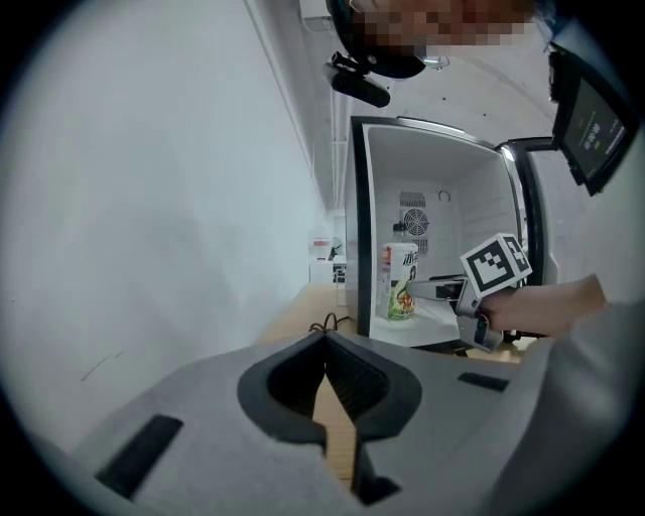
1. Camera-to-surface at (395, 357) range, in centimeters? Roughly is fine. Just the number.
7
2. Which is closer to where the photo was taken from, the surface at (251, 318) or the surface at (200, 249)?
surface at (200, 249)
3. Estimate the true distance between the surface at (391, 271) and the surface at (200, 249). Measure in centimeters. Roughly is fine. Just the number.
47
